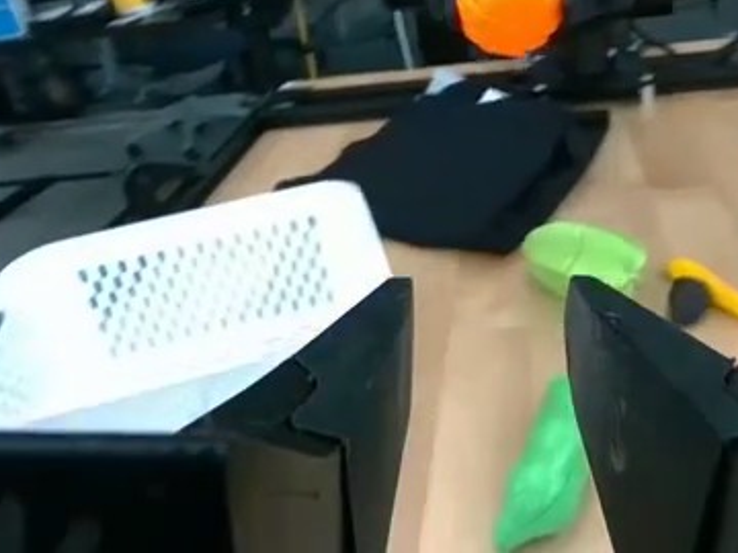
From the fingertips, the distance to the black folded cloth at pixel (468, 175) comes to 420mm.
